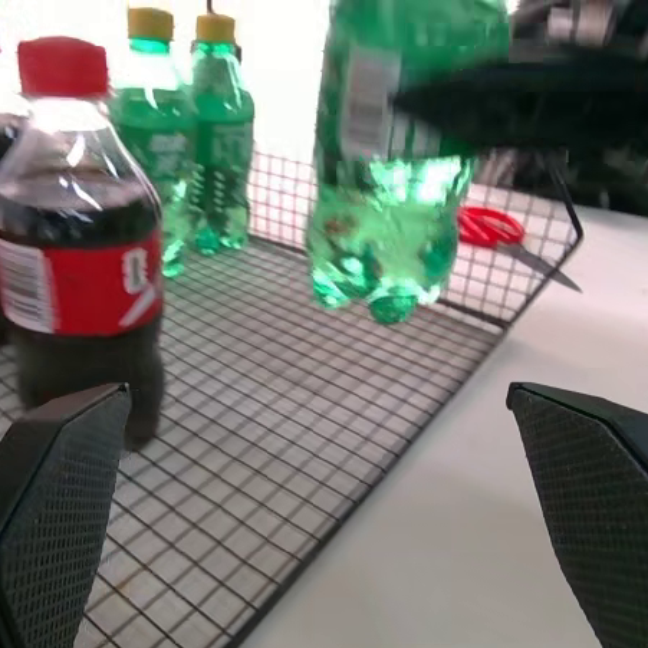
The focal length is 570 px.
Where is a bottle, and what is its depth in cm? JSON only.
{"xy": [384, 174], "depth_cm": 18.8}
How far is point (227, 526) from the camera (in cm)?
21.6
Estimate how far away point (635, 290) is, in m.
0.464
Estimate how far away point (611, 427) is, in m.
0.074
